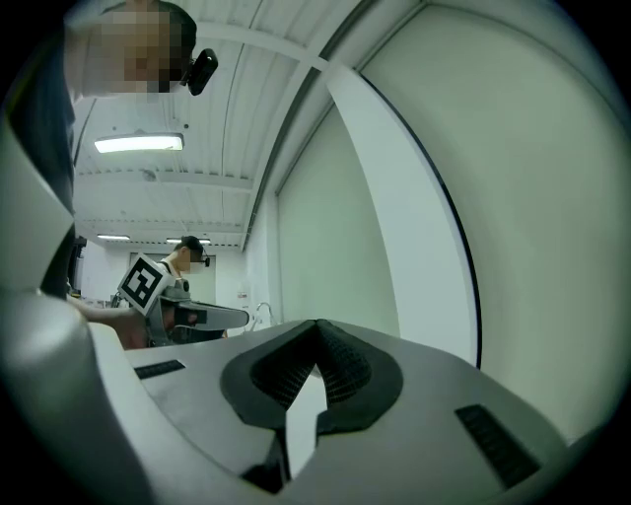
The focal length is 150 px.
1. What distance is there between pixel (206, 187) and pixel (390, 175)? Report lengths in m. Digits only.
2.63
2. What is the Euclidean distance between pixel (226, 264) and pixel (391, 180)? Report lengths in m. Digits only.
6.17
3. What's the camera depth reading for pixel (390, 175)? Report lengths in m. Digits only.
0.45
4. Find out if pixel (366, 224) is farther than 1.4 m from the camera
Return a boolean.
False
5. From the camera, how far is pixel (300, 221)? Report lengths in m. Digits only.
1.47
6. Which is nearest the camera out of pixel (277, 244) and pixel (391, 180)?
pixel (391, 180)
